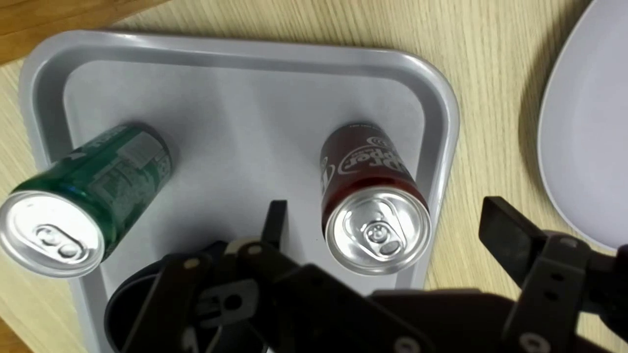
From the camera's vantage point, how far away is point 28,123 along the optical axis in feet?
0.83

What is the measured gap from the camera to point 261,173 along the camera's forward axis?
28.3cm

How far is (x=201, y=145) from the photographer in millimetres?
273

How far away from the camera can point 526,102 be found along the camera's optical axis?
0.862 feet

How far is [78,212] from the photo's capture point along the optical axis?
177 mm

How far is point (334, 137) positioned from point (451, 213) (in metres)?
0.13

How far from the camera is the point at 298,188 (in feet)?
0.95

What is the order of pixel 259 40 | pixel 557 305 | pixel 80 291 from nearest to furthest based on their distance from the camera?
pixel 557 305
pixel 259 40
pixel 80 291

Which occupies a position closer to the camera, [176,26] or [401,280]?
[176,26]

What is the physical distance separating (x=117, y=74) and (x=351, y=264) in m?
0.21

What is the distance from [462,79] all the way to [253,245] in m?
0.21

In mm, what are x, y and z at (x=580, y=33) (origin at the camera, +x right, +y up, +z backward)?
(171, 90, -232)

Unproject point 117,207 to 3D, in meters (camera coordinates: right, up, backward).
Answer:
(-0.109, -0.019, -0.196)

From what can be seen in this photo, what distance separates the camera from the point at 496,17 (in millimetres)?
239

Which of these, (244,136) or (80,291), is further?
(80,291)

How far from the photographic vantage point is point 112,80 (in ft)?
0.83

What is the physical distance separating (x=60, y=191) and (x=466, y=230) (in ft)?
0.95

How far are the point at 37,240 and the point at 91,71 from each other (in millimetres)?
126

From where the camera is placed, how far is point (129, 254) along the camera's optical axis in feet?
1.03

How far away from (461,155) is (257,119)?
160 millimetres

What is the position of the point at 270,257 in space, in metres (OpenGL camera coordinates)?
(-0.014, -0.026, -0.108)

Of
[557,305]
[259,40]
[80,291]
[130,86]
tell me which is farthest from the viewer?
[80,291]

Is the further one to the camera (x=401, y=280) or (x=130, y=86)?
(x=401, y=280)
